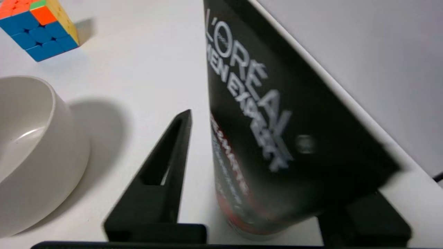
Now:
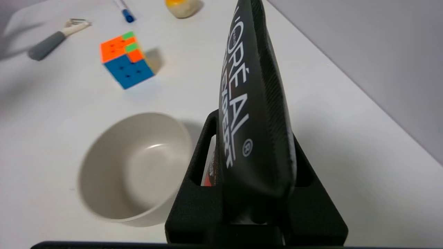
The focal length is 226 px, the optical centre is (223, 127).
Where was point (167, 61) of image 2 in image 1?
[99, 30]
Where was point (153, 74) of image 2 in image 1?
[77, 45]
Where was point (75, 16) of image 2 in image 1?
out of view
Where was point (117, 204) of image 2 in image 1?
out of view
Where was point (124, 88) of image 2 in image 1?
[36, 60]
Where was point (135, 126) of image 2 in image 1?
[5, 97]
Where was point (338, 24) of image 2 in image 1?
out of view
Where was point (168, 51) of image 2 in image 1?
[103, 22]
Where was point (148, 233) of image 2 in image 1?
out of view
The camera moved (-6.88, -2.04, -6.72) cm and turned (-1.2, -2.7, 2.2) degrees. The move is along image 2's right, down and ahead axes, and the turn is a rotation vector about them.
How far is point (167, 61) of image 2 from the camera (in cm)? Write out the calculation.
In image 1: (99, 30)
Lens distortion: small
Corrected for the turn = (99, 30) rotated by (1.2, 2.7, -2.2) degrees = (108, 31)
Disparity in x = 108 − 167 = -59 px
Pixels from centre = 108 − 223 = -115 px
Depth = (focal length × move right − pixels from centre × move ahead) ÷ disparity = (226 × (-6.88) − (-115) × (-6.72)) ÷ (-59) = (-1554.88 − 772.8) ÷ (-59) = -2327.68 ÷ (-59) = 39.5 cm
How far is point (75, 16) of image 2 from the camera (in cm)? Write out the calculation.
In image 1: out of view, so can't triangulate
Depth by eye ≈ 55.9 cm
